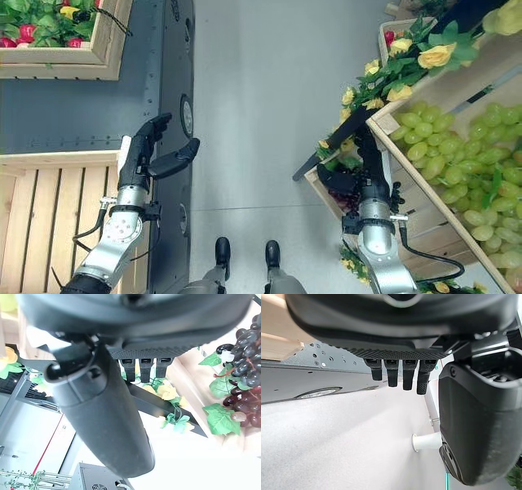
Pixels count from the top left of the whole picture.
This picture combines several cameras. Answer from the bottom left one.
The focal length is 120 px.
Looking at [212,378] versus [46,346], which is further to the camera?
[212,378]

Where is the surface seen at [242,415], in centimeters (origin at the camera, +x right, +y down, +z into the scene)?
(20.8, 3.8, 22.2)

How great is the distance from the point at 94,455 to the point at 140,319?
0.072 m

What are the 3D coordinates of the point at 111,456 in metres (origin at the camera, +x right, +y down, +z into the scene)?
(-0.011, 0.036, 0.071)

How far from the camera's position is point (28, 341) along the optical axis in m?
0.100

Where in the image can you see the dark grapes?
(244, 372)

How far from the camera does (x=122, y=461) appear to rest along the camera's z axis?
0.075 meters

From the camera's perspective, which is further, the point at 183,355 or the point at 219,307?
the point at 183,355

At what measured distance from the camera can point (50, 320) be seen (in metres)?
0.045

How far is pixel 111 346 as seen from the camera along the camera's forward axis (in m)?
0.064

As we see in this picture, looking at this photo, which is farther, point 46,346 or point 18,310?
point 18,310

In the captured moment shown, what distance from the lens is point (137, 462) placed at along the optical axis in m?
0.080

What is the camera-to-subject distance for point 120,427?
66mm

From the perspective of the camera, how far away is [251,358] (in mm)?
195

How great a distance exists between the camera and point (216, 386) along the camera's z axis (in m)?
0.269

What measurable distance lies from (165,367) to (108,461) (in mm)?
113

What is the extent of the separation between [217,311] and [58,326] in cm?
6.0
